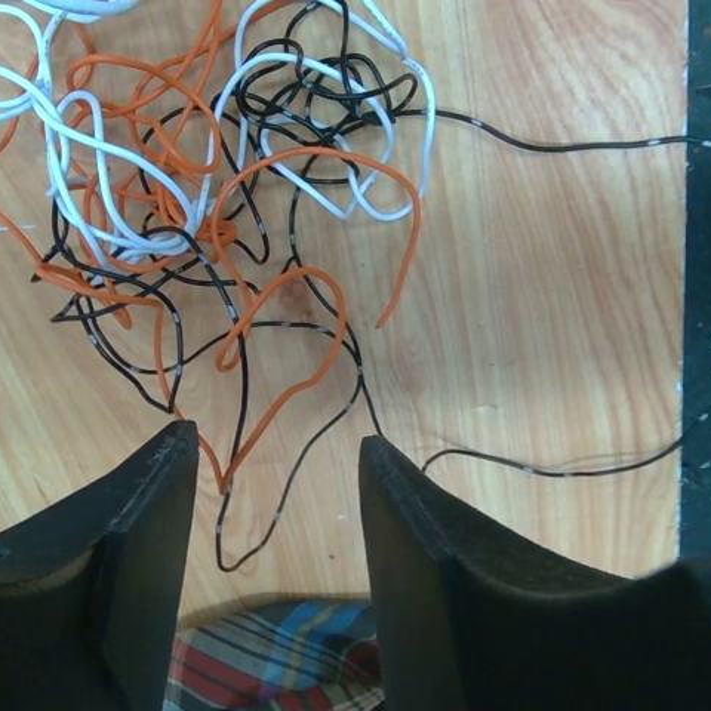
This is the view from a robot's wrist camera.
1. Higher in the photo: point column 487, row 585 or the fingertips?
The fingertips
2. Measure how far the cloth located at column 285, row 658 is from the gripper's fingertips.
Around 0.158 meters
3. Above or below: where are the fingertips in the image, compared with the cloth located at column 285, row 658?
Above
